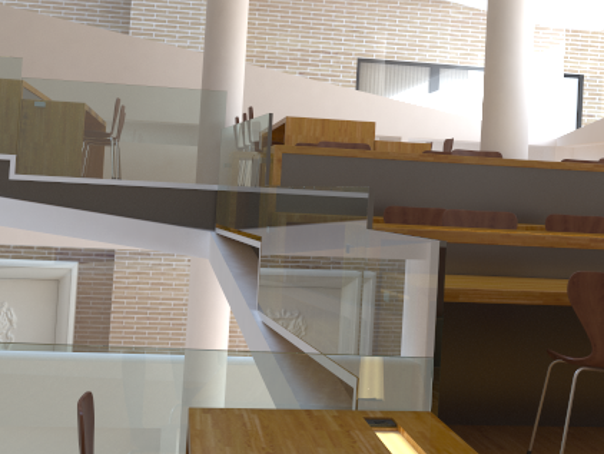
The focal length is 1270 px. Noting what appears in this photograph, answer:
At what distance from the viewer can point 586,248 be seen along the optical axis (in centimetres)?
525

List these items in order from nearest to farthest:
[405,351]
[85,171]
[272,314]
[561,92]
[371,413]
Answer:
[371,413] < [405,351] < [272,314] < [85,171] < [561,92]

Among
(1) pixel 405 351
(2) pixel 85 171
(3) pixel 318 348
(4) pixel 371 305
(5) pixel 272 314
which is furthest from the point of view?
(2) pixel 85 171

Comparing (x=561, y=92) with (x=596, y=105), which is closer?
(x=596, y=105)

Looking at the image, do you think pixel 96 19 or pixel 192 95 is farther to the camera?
pixel 96 19

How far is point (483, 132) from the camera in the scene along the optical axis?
11075 millimetres

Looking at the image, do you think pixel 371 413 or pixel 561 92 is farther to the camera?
pixel 561 92

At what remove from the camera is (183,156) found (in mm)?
10434

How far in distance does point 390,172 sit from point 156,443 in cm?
419

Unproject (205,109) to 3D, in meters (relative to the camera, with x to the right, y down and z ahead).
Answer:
(-0.78, -0.96, 10.44)

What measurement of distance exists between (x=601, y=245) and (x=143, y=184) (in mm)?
5751

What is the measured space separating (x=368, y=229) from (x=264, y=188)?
291 centimetres

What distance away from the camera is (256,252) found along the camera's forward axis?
32.0 ft

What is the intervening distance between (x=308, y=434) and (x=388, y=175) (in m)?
4.53

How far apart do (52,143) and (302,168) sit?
3086 millimetres

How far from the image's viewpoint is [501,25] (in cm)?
1093

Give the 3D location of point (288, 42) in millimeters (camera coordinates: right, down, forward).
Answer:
(-163, -2208, 15192)

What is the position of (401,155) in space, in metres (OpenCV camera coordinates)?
(0.63, -0.45, 8.02)

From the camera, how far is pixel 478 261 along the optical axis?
17.1ft

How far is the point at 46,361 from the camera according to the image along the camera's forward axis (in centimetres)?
407

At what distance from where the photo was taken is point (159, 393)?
4082mm

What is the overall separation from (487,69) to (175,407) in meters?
7.50

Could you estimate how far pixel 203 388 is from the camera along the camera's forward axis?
408cm
